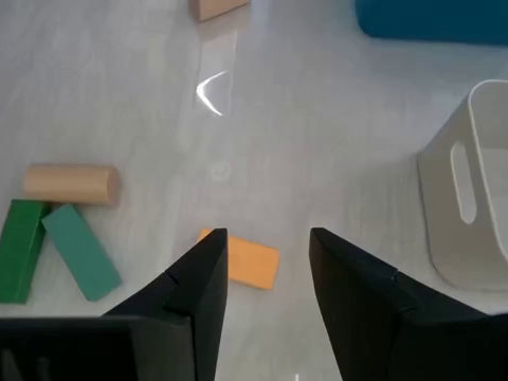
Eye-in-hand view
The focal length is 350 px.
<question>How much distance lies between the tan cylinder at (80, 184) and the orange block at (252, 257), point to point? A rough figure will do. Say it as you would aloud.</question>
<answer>thirteen centimetres</answer>
